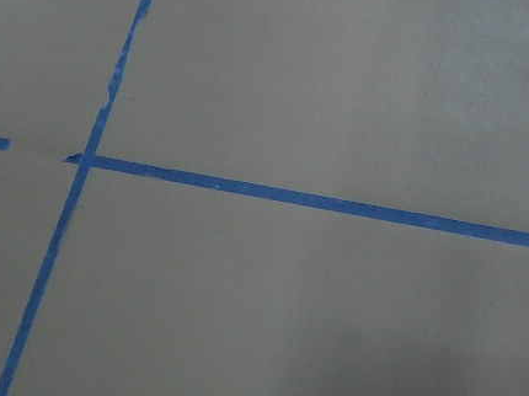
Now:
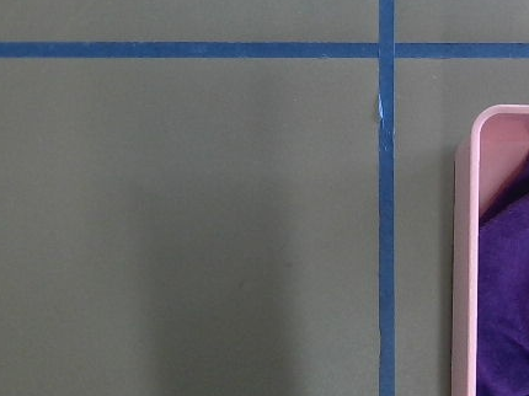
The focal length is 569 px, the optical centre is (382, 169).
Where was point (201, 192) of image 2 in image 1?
[408, 351]
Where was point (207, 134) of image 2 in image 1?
[424, 298]
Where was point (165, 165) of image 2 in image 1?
[381, 319]
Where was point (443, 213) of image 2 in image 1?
out of view
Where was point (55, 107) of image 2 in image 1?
[299, 248]
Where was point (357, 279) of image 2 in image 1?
out of view
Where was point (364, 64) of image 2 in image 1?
out of view
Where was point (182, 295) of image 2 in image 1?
out of view
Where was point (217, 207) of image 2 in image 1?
[420, 369]
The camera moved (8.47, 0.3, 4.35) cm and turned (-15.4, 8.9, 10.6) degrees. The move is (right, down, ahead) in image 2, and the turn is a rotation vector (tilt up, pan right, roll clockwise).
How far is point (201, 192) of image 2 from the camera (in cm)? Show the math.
Same point in image 1: (408, 351)
Lens distortion: small
With the camera's turn undone = (408, 351) rotated by (15.4, -8.9, -10.6) degrees = (338, 193)
Parallax in x = 338 - 201 = 137 px
Pixels from centre = 338 - 382 = -44 px
Depth = (focal length · move right - pixels from centre · move ahead) / parallax = (569 · 8.47 - (-44) · 4.35) / 137 = (4819.43 - (-191.4)) / 137 = 5010.83 / 137 = 36.6 cm
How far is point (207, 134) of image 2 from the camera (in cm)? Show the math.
Same point in image 1: (424, 298)
Lens distortion: small
With the camera's turn undone = (424, 298) rotated by (15.4, -8.9, -10.6) degrees = (344, 142)
Parallax in x = 344 - 207 = 137 px
Pixels from centre = 344 - 382 = -38 px
Depth = (focal length · move right - pixels from centre · move ahead) / parallax = (569 · 8.47 - (-38) · 4.35) / 137 = (4819.43 - (-165.3)) / 137 = 4984.73 / 137 = 36.4 cm
